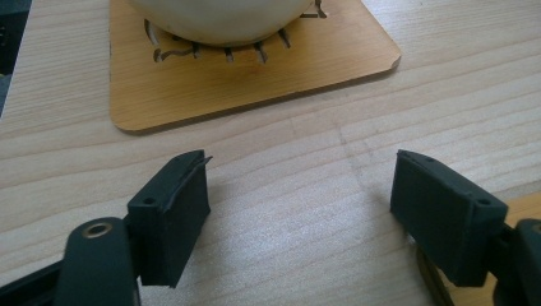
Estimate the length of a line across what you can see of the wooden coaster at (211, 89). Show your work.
Actual size ≈ 14.1 cm
Edges: (110, 65), (394, 65)
Size in pixels = 394 - 110 = 284 px
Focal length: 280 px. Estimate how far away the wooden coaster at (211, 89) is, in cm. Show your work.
Depth = focal length * actual size / size in pixels = 280 * 14.1 / 284 = 13.9 cm
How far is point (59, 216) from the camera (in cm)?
10.4
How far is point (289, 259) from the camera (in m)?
0.095
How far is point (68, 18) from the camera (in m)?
0.160
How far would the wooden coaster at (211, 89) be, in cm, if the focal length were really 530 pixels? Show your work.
Depth = focal length * actual size / size in pixels = 530 * 14.1 / 284 = 26.3 cm
